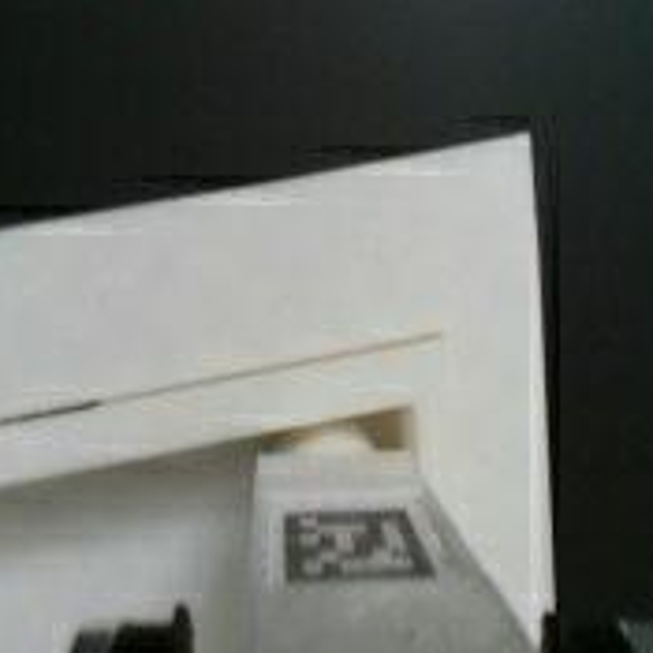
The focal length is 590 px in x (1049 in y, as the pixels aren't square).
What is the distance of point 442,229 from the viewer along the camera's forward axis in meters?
0.117

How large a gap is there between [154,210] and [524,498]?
0.262 ft

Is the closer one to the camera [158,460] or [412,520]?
[412,520]

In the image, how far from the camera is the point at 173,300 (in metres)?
0.113

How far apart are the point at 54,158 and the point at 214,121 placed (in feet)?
0.122

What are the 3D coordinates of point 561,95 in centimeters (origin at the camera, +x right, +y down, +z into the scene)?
(5.8, -3.2, 14.7)

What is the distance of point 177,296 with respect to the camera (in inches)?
4.44

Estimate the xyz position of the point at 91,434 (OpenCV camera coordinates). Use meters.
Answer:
(-0.045, 0.012, 0.112)

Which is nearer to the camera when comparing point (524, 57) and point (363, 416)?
point (363, 416)

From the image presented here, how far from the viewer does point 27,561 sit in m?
0.137

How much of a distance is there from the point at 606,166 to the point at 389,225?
2.65 inches

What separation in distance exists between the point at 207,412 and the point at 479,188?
5.9 cm

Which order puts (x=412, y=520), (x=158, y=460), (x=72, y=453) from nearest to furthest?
(x=412, y=520) → (x=72, y=453) → (x=158, y=460)

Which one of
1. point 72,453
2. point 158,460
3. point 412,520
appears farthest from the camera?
point 158,460

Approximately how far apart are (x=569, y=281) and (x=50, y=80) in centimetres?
12.8

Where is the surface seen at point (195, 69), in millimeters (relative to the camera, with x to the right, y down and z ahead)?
(-31, -34, 140)

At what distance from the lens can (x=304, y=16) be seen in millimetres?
141

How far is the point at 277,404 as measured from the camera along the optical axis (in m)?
0.115

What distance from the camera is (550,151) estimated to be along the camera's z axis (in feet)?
0.484

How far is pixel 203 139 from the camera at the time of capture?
0.461 feet

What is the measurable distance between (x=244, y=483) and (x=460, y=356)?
0.055 m

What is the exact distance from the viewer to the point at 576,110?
0.148 m

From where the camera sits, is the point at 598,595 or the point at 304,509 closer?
the point at 304,509
